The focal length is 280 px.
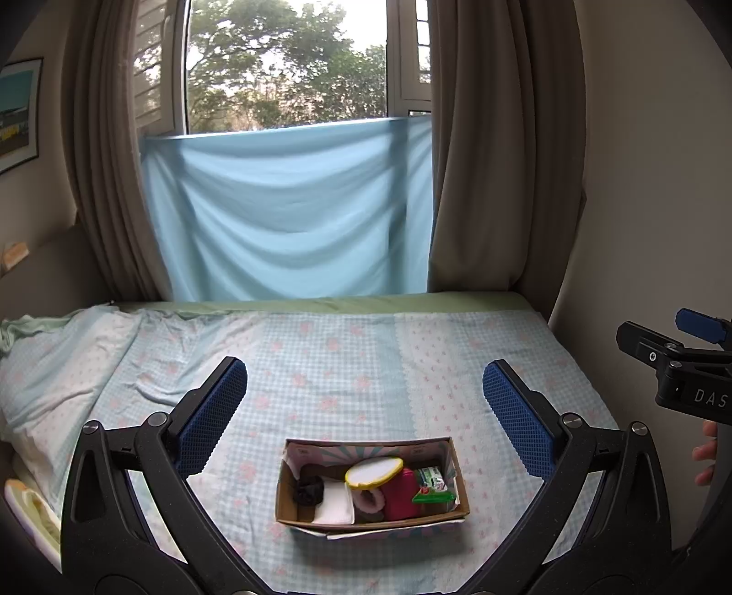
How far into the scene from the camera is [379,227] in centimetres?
114.6

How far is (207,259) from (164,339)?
1.567 feet

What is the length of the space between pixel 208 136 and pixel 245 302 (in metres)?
0.699

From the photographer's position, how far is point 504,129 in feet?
2.310

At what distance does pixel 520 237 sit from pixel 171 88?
60.71 inches

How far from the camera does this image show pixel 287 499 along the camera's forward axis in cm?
37.7

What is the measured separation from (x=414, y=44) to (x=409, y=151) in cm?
45.1

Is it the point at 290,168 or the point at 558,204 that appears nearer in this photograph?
the point at 558,204

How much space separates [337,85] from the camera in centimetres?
88.1

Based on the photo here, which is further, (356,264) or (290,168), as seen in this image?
(356,264)

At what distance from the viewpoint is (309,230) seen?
1.129 metres

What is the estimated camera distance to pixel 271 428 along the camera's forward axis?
1.883ft

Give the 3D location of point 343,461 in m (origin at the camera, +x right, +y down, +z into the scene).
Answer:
(-0.046, 0.368, 0.486)

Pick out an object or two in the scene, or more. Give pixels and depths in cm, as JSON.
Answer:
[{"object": "folded white cloth", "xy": [336, 504], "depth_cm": 39.8}, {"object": "black scrunchie", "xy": [308, 493], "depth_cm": 40.2}, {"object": "magenta pouch", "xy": [401, 494], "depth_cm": 39.1}, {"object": "green tissue pack", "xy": [433, 481], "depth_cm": 41.3}, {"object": "blue cloth", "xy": [288, 215], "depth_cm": 109.2}, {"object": "light blue checked sheet", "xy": [348, 366], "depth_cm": 75.0}]

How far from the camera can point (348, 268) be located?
1.230 m

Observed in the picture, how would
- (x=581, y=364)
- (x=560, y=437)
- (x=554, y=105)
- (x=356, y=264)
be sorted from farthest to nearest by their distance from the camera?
(x=356, y=264)
(x=581, y=364)
(x=554, y=105)
(x=560, y=437)

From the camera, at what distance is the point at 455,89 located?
0.689 m

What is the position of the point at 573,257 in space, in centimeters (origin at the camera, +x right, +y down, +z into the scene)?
(80.4, -8.7, 87.7)
